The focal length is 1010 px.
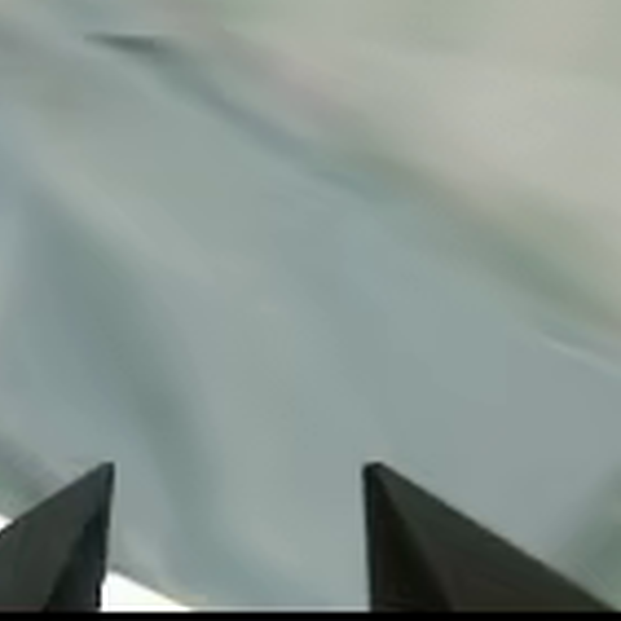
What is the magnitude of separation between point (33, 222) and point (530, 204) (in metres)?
0.231

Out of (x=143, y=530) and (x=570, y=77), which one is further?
(x=143, y=530)

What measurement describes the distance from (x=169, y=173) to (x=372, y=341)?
112 millimetres

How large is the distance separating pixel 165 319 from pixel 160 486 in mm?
78

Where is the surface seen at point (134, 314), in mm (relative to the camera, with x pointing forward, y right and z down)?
(440, -77, 2)

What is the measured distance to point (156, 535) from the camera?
1.494 ft

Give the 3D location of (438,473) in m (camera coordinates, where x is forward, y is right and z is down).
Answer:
(0.383, 0.047, 0.061)

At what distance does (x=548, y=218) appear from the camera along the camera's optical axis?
13.66 inches

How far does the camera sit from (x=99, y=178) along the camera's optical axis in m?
0.436

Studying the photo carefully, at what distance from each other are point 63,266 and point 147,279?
0.049 meters

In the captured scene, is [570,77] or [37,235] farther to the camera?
[37,235]

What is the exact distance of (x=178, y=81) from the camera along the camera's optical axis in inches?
16.11

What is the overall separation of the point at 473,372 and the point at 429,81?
0.344 feet

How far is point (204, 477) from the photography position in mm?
437

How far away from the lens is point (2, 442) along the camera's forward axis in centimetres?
49.3

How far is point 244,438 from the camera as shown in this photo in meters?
0.423

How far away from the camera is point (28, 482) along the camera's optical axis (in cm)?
48.9

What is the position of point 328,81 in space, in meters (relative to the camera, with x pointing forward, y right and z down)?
(0.377, 0.006, -0.086)

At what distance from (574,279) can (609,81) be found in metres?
0.065

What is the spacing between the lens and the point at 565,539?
36.5 cm
